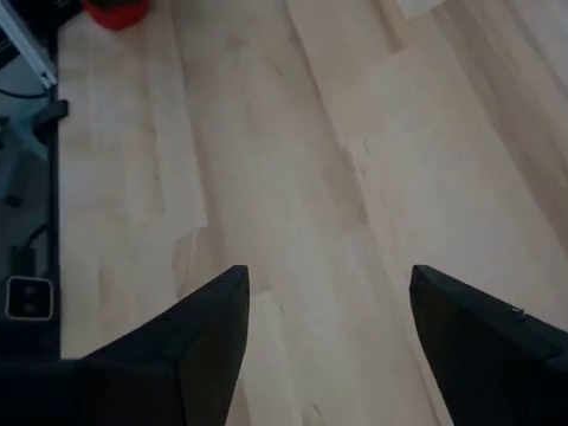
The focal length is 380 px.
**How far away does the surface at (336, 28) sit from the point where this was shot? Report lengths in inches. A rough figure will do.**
14

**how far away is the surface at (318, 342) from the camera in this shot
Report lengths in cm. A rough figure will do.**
29

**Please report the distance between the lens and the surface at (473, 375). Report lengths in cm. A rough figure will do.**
7

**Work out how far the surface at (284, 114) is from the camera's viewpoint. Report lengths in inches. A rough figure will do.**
14

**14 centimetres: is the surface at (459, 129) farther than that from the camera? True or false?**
true

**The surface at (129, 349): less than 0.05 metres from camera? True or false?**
false

